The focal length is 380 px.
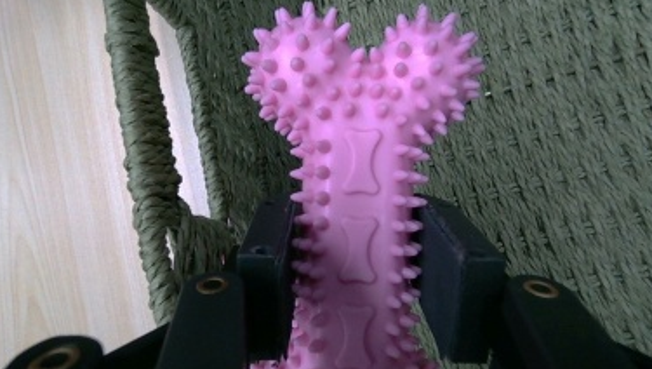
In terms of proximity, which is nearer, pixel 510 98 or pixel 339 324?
pixel 339 324

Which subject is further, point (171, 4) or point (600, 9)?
point (600, 9)

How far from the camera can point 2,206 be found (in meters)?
0.246

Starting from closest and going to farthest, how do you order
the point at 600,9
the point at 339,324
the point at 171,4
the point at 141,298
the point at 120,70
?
the point at 339,324 → the point at 120,70 → the point at 171,4 → the point at 600,9 → the point at 141,298

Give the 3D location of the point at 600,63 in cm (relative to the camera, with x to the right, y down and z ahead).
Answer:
(13.7, -6.0, 19.2)

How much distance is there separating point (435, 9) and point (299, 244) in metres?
0.181

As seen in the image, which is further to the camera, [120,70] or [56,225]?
[56,225]

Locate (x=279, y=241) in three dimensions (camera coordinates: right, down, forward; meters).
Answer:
(-0.009, 0.011, 0.072)

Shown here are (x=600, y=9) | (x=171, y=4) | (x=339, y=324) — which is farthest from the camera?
(x=600, y=9)

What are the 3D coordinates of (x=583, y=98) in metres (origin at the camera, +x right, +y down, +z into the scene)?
(0.128, -0.043, 0.191)

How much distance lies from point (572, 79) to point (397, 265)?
0.577 ft

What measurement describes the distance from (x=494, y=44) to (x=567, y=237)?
10.5cm

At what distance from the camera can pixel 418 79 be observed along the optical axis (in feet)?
0.245

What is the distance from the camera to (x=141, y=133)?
98mm

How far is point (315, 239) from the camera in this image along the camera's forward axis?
0.078 meters

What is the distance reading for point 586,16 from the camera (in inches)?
7.73

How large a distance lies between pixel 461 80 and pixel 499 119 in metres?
0.135

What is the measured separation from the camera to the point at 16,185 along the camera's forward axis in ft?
0.809

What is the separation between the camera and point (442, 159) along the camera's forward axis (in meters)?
0.198

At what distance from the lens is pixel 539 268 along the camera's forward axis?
0.607 feet

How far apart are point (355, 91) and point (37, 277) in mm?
261

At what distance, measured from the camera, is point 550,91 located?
0.195 meters
